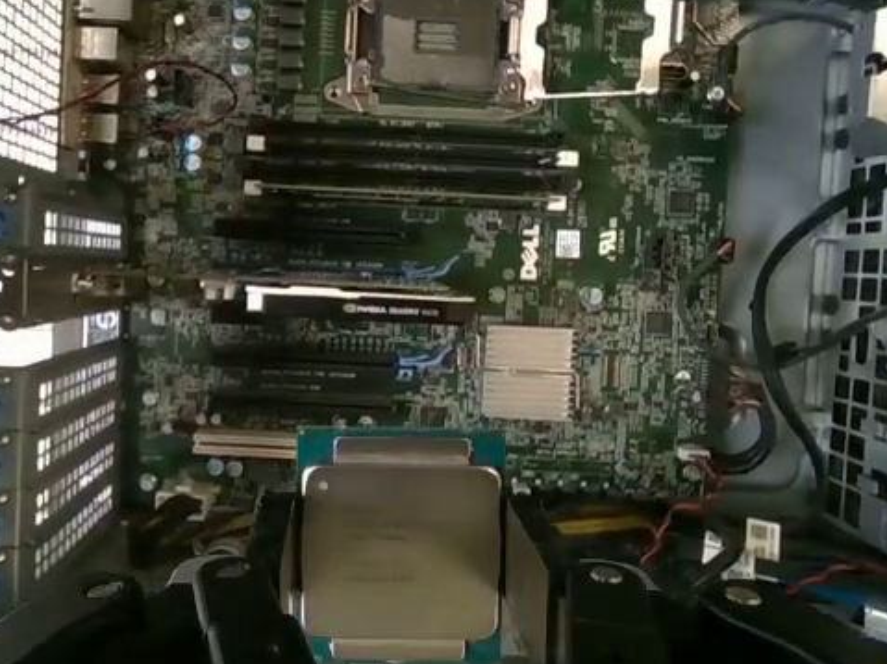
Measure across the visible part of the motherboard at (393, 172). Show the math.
Real size ≈ 29.1 cm
Edge pixels: (124, 172), (726, 172)
Size in pixels = 726 − 124 = 602 px
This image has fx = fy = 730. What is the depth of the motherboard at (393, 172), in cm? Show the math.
Distance = focal length × real size / size in pixels = 730 × 29.1 / 602 = 35.3 cm
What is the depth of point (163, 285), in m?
0.351
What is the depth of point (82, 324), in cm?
30.1
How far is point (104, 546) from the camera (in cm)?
32.6
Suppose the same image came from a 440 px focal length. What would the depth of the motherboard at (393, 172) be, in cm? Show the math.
Distance = focal length × real size / size in pixels = 440 × 29.1 / 602 = 21.3 cm
